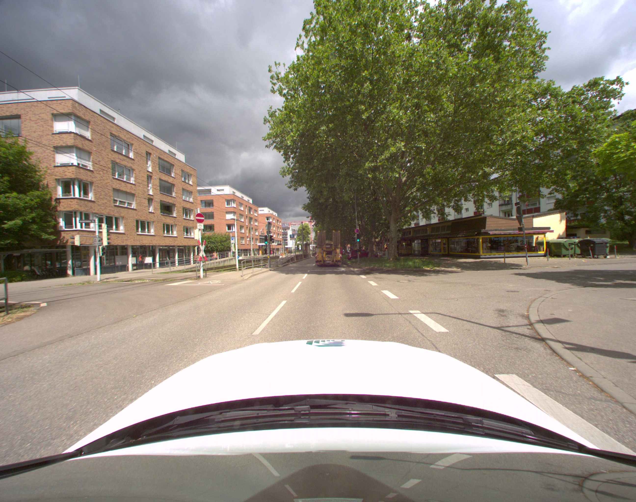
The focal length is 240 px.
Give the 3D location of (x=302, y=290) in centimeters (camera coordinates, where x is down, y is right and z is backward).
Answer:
(157, -78, -925)

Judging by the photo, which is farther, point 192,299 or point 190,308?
point 192,299

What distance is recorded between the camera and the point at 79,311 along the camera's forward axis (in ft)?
21.0

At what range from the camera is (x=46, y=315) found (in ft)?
19.7

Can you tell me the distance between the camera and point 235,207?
5494 centimetres

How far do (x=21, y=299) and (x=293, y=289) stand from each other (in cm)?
994

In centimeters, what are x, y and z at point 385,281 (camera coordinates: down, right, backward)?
(151, 303, -1136)

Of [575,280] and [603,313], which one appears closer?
[603,313]

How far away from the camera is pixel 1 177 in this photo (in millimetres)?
16950

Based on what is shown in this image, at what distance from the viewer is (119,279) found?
1622 cm

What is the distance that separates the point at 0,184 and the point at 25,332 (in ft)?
68.3

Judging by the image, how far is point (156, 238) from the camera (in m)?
29.7

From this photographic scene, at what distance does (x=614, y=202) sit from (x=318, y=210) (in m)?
26.9

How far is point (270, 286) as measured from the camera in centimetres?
1063

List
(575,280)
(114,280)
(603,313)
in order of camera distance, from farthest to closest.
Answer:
1. (114,280)
2. (575,280)
3. (603,313)

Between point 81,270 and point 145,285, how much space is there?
17.0 metres

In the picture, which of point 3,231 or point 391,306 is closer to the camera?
point 391,306

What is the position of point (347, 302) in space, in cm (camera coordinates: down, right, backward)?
(153, 74, -697)

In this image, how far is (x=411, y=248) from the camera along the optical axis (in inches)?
1389

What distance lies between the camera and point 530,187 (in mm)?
13424

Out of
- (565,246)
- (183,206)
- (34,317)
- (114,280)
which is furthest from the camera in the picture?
(183,206)

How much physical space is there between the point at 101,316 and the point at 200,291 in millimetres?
3593

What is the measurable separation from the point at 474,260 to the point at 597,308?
1679cm
